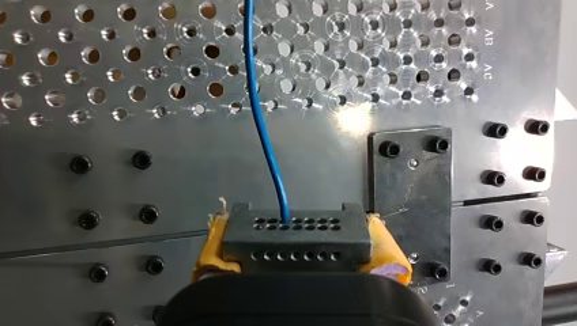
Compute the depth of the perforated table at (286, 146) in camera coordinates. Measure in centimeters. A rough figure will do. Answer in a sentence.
The image puts the perforated table at (286, 146) at a depth of 23cm.
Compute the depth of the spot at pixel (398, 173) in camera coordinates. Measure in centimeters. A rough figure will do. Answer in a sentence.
The image puts the spot at pixel (398, 173) at a depth of 24cm.
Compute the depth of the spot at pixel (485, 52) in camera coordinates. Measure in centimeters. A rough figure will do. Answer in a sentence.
The image puts the spot at pixel (485, 52) at a depth of 25cm.
